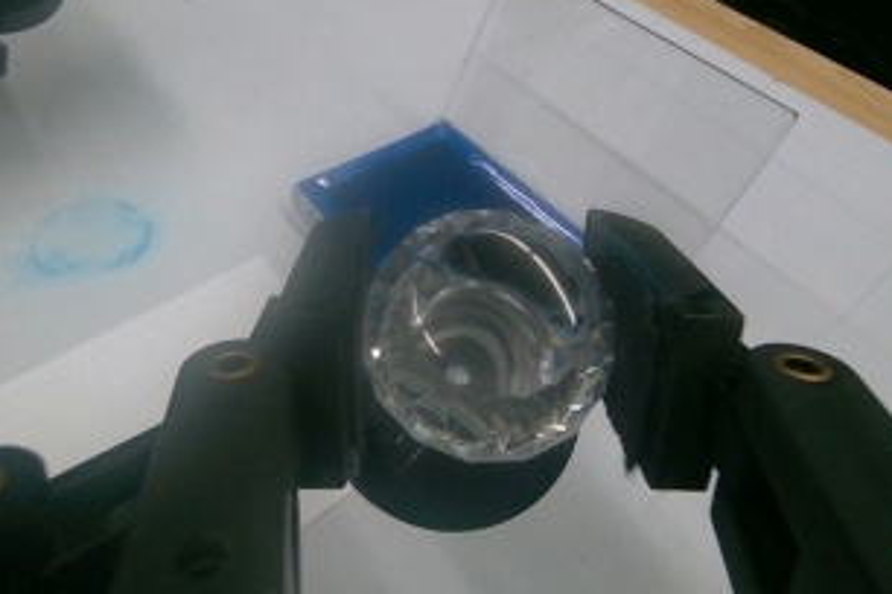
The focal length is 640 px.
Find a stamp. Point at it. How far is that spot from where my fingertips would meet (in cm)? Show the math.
Where the fingertips would meet: pixel (477, 281), depth ≈ 11.2 cm
Stamp: pixel (488, 333), depth ≈ 8.8 cm
Ahead = object depth - fingertip depth = 8.8 - 11.2 = -2.4 cm
Right of the fingertips ≈ 0.0 cm
Down from the fingertips ≈ 0.6 cm
Distance = √(ahead² + right² + down²) = √((-2.4)² + 0.0² + 0.6²) = 2.5 cm
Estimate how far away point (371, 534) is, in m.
0.197
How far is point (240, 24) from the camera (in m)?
0.390
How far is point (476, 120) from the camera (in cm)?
30.7
